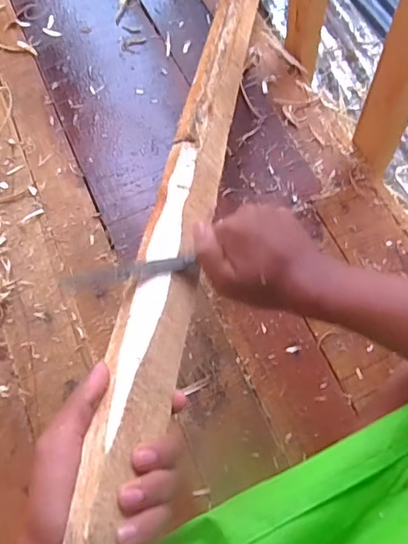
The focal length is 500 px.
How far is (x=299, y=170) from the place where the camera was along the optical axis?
66.7 centimetres

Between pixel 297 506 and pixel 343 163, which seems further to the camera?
pixel 343 163

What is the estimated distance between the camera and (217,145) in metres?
0.546

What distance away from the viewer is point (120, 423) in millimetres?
338

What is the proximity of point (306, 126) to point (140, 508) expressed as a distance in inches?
21.23

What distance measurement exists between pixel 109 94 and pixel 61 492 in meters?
0.568

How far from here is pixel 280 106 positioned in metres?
0.701

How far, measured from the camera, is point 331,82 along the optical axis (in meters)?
1.257

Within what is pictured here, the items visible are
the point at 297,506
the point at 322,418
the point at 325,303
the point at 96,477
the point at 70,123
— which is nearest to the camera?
the point at 96,477

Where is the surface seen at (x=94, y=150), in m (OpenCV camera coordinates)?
(-0.151, -0.169, 0.690)

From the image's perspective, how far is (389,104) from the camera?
57.6cm

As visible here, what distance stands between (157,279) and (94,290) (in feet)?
0.752

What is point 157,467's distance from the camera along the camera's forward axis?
13.21 inches

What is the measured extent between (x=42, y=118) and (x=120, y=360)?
0.490m

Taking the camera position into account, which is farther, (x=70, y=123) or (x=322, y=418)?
(x=70, y=123)

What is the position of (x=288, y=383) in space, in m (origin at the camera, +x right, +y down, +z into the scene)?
(0.094, 0.123, 0.574)

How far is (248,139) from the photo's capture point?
2.241ft

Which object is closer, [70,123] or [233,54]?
[233,54]

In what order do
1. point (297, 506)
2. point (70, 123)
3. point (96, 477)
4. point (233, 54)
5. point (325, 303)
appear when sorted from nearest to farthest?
point (96, 477) → point (297, 506) → point (325, 303) → point (233, 54) → point (70, 123)

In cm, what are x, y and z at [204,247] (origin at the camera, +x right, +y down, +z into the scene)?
(0.1, -2.1, 42.6)

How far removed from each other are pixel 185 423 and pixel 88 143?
393 millimetres

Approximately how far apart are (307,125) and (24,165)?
1.314ft

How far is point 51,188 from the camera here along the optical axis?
0.679 metres
